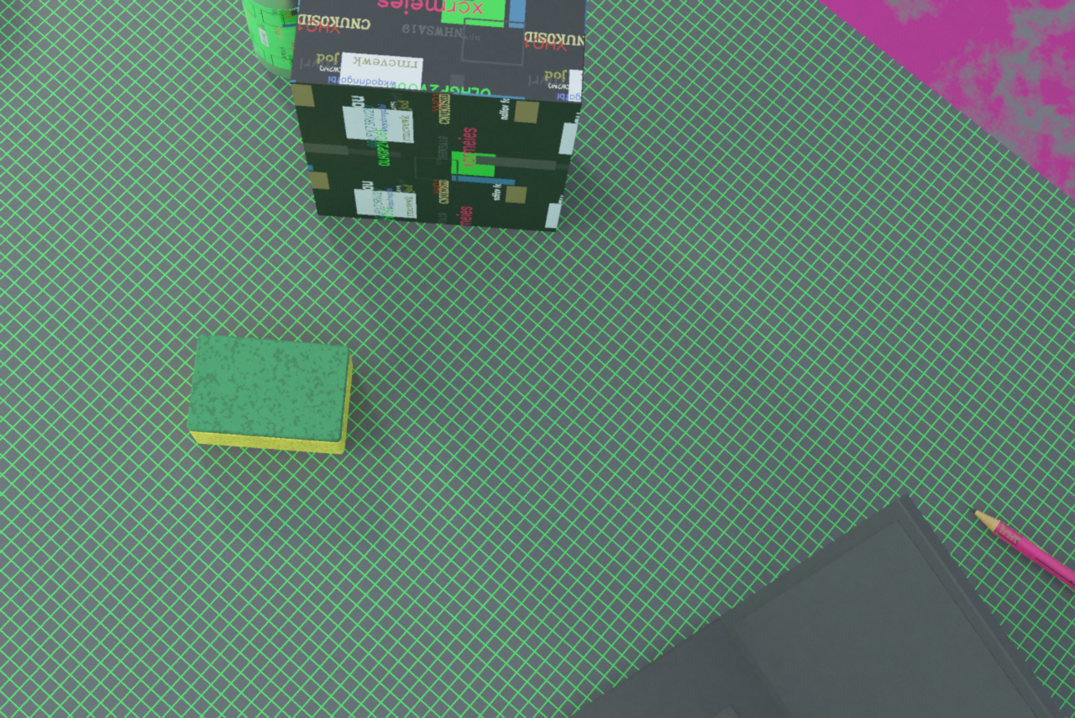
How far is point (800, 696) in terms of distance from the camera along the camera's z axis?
3.071 ft

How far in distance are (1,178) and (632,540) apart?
474 mm

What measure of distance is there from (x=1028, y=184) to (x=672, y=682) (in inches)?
16.58

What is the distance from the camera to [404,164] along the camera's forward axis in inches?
37.37

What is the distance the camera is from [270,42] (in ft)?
3.344

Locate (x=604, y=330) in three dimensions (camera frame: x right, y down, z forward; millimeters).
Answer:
(44, -18, 1032)

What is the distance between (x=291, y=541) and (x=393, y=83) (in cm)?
30.3

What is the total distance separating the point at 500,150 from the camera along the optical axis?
922 mm

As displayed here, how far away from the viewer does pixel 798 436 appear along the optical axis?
3.349 feet

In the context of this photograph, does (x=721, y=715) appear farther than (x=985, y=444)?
No

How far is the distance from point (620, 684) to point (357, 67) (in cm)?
40.0

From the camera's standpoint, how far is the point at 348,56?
0.852 m

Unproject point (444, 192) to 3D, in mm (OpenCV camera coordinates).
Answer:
(-58, -104, 990)

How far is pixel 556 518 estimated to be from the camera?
0.997 m

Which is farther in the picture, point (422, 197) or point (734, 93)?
point (734, 93)

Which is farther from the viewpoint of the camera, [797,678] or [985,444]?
[985,444]

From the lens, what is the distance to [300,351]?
974 millimetres
